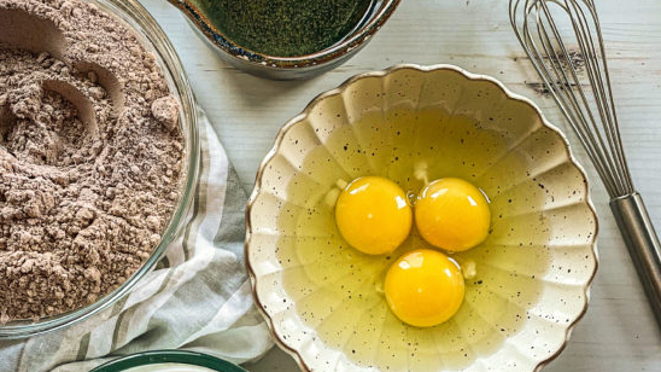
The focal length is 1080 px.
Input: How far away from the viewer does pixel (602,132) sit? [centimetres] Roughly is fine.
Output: around 54 centimetres
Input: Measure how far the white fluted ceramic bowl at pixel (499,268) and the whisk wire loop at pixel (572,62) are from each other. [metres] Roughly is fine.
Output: around 0.11 metres
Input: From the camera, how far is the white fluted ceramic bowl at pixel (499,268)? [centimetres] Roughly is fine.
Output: around 52 centimetres
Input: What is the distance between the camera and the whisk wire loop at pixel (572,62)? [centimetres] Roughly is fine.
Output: around 54 centimetres
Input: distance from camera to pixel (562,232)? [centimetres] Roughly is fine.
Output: around 50 centimetres
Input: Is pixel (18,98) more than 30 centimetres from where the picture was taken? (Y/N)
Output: Y
